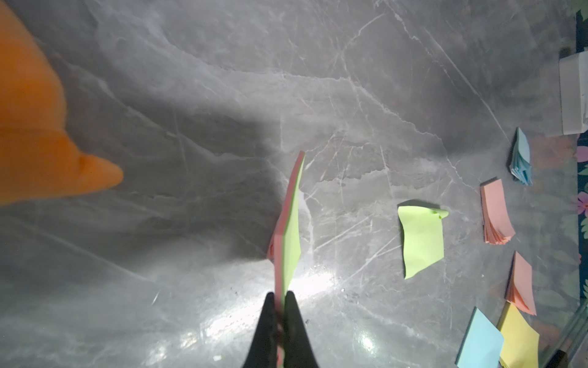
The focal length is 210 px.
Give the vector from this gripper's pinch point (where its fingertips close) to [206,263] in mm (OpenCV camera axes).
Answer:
(-50, -4, 36)

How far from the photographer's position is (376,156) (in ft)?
0.639

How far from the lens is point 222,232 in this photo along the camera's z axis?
0.444ft

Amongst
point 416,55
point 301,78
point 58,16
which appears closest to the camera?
point 58,16

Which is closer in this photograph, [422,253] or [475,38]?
[422,253]

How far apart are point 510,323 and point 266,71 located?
48.2 centimetres

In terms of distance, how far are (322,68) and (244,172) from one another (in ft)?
0.338

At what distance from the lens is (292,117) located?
156 mm

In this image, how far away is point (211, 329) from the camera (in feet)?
0.438

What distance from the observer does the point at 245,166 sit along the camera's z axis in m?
0.141

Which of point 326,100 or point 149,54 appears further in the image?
point 326,100

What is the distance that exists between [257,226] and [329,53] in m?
0.144

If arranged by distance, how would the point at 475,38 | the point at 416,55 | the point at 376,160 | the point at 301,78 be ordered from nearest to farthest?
the point at 301,78, the point at 376,160, the point at 416,55, the point at 475,38

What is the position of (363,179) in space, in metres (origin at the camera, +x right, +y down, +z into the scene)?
(0.072, -0.005, 0.188)

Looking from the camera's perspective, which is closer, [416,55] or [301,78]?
[301,78]

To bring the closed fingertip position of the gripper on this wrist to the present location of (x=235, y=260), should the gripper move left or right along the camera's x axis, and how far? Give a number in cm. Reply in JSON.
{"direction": "left", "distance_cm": 3.3}

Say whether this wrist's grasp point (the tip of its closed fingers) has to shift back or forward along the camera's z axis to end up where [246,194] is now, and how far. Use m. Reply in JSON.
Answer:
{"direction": "forward", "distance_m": 0.047}

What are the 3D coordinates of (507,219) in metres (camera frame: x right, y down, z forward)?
(0.324, 0.046, 0.297)

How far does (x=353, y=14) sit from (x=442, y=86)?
0.141 meters

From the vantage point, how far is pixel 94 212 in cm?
10.8

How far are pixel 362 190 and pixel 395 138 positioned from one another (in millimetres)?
66

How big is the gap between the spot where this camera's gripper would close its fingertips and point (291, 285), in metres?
0.067

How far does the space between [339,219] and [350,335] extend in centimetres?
10.0

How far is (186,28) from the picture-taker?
0.125 meters

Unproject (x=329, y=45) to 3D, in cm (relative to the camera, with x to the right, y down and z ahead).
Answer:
(3.8, -10.9, 17.0)

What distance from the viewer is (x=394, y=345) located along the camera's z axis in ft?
0.687

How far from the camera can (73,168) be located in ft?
0.258
